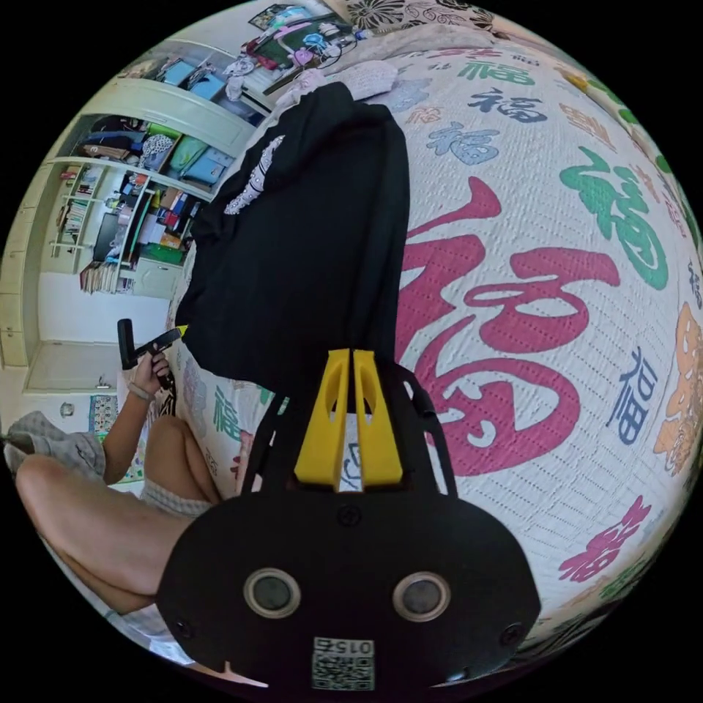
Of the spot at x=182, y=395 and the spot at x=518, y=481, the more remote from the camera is the spot at x=182, y=395.
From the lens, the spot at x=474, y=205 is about 0.112 m away.
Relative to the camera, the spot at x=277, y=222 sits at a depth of 0.219 m.
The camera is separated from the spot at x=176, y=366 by 0.461 m.
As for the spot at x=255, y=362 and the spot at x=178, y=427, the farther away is the spot at x=178, y=427.
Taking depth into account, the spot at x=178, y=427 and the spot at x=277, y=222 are 0.524 m apart.
